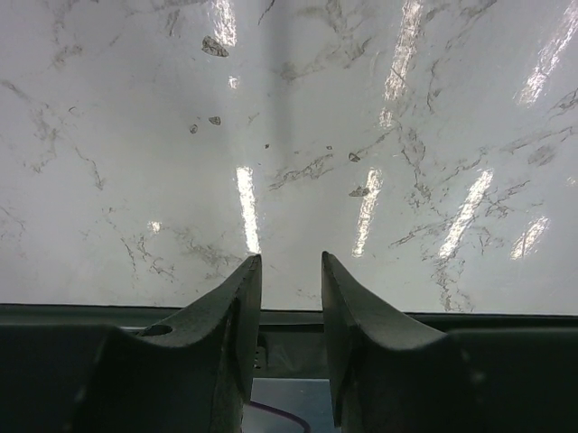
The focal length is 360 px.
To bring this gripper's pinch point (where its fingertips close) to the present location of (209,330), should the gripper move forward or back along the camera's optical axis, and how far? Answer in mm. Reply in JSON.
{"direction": "back", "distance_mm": 77}

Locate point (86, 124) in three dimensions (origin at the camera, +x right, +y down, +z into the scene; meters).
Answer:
(-0.100, -0.045, 0.168)

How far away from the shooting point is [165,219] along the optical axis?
0.714 ft

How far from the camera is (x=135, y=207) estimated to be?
0.210m

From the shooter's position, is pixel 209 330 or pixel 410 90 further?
pixel 410 90

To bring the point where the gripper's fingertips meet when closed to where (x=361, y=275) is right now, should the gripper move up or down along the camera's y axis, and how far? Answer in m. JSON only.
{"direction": "down", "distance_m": 0.024}

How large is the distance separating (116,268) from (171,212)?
0.083 metres

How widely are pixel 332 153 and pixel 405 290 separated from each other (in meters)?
0.147

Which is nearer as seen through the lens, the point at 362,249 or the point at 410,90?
the point at 410,90

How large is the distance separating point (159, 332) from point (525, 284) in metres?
0.284

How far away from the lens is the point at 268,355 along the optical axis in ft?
1.191

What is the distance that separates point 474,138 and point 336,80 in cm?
7.5

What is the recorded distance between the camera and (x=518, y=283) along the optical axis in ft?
0.874

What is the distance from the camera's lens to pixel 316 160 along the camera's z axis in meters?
0.182

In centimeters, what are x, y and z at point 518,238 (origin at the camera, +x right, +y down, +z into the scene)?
(14.5, 1.3, 22.7)

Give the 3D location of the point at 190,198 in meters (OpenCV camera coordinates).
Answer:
(-0.060, -0.012, 0.204)

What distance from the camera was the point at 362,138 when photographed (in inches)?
6.77

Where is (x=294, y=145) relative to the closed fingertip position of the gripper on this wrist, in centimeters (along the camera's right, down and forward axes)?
(0.2, -5.4, 2.6)

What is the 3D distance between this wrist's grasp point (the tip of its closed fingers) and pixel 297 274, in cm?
11.4

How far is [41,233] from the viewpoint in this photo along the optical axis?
0.752 feet

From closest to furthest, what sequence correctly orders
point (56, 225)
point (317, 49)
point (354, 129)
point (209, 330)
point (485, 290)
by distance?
point (209, 330), point (317, 49), point (354, 129), point (56, 225), point (485, 290)

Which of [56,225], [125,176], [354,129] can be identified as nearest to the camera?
[354,129]

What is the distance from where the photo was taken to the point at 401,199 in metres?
0.202

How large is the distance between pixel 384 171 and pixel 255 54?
88mm

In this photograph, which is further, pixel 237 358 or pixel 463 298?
pixel 463 298

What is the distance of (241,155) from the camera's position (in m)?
0.181
